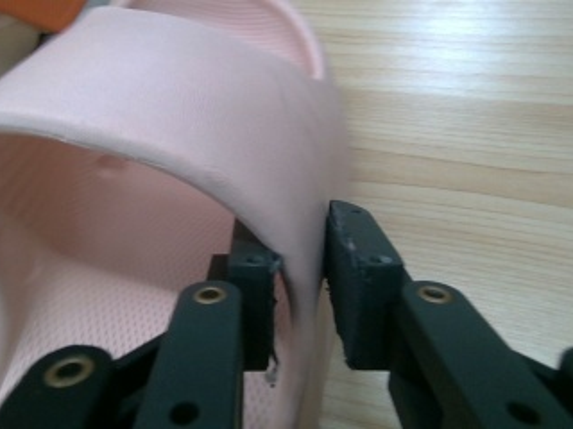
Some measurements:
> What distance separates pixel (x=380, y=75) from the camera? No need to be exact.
18 centimetres
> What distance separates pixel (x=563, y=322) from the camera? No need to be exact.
12 centimetres
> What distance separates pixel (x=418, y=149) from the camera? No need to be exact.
16 centimetres
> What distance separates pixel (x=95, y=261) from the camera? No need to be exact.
14 centimetres
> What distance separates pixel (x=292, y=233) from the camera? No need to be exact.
9 centimetres
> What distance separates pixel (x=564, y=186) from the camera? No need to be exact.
14 centimetres
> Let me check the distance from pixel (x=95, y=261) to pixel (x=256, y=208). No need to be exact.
9 centimetres
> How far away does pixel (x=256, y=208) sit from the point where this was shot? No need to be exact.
8 centimetres
